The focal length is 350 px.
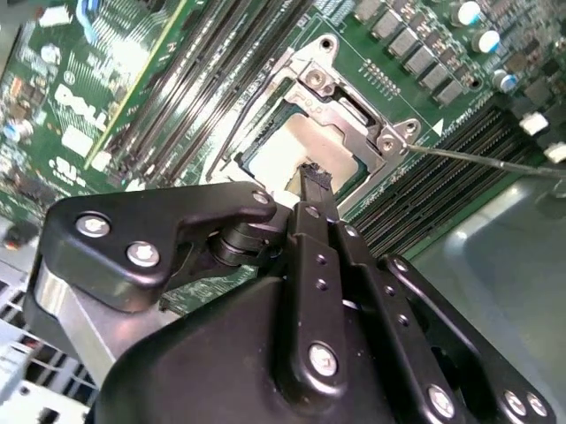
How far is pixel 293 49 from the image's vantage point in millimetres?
151

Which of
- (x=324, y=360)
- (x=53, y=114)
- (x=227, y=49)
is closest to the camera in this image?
(x=324, y=360)

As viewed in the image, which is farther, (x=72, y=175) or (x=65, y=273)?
(x=72, y=175)

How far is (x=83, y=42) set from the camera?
6.07 inches

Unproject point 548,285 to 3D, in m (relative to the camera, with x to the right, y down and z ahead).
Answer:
(0.110, 0.031, 0.143)

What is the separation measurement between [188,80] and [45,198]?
11.2 centimetres

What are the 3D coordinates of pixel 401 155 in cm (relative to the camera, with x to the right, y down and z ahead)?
(5.9, -2.7, 17.4)

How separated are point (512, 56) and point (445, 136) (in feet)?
0.14

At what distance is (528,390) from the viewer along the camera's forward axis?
0.284ft

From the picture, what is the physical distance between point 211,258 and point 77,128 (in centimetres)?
11.9

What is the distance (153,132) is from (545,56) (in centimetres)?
18.0

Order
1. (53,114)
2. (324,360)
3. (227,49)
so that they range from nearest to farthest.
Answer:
(324,360)
(227,49)
(53,114)

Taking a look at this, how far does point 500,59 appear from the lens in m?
0.15

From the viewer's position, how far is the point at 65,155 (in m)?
0.18

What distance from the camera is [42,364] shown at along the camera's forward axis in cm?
21.3

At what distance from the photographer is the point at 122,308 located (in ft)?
0.23

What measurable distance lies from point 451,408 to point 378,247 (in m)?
0.14

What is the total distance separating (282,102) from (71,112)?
0.343 feet

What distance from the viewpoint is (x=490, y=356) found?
0.09m

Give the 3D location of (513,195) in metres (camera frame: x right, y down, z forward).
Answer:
(0.122, -0.008, 0.182)

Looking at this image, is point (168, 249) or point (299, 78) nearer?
point (168, 249)

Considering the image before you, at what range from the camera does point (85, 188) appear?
193mm

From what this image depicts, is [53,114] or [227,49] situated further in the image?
[53,114]
